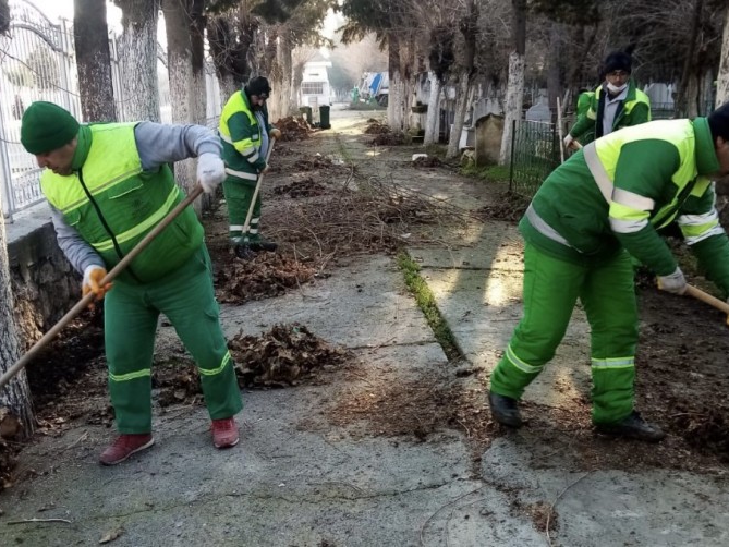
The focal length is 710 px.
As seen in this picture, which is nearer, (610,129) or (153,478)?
(153,478)

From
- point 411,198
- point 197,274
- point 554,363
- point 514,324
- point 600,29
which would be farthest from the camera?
point 600,29

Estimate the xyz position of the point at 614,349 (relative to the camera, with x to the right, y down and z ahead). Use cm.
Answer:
(117, 35, 333)

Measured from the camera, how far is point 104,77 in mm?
6289

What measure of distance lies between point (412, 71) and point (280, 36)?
258 inches

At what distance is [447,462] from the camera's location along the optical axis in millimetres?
3309

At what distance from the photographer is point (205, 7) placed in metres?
10.9

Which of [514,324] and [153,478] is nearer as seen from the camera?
[153,478]

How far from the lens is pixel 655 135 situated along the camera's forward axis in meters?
2.86

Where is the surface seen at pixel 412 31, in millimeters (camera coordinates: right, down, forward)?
(1249, -6308, 18553)

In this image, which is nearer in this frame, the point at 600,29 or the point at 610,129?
the point at 610,129

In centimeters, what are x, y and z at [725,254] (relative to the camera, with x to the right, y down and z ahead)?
(161, -9, 317)

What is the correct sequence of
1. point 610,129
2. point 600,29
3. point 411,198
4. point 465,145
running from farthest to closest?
1. point 600,29
2. point 465,145
3. point 411,198
4. point 610,129

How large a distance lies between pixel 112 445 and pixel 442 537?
177 cm

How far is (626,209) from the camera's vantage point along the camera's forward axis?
2.84 metres

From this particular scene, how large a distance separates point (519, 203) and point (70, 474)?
7481mm

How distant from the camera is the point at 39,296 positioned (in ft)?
17.2

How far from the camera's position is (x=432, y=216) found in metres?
9.05

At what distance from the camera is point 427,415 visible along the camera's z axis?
3794 mm

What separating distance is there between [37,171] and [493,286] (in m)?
4.08

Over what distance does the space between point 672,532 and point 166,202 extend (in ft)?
8.42

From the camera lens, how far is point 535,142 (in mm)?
9871

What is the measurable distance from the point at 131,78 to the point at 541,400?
18.6ft
